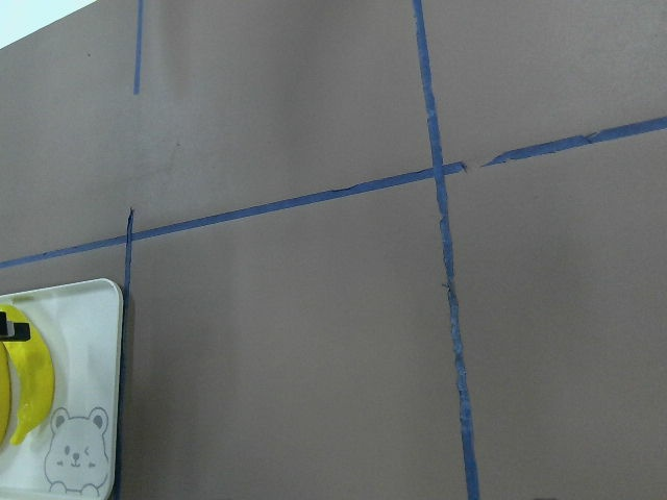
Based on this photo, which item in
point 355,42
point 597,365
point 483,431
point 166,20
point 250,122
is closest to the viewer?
point 597,365

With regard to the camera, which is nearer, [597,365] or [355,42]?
[597,365]

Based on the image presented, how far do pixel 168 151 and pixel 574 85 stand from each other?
46.8cm

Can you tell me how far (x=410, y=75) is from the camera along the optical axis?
49.3cm

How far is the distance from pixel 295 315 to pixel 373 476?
0.550ft

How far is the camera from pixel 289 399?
1.574ft

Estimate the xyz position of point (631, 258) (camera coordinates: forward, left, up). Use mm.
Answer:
(378, -233, -8)

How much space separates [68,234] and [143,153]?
6.40 inches

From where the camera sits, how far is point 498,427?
39.5 centimetres

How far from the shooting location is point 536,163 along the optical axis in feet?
1.39

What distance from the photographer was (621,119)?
0.40m

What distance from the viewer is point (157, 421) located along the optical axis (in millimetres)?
543

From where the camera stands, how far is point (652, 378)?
35.7 cm

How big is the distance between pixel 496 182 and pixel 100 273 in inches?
19.69

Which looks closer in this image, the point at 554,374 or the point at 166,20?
the point at 554,374

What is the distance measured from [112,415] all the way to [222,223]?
26.3 centimetres

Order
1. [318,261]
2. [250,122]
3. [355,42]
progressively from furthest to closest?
[250,122], [355,42], [318,261]

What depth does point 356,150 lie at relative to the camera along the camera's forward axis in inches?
19.76

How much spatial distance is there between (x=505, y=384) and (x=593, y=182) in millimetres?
183

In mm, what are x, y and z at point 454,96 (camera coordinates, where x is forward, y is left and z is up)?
(467, -116, 148)

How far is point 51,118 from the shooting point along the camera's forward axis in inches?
29.23

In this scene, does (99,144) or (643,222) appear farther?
(99,144)

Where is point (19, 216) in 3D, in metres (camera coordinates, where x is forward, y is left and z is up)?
(0.730, 0.479, 0.049)
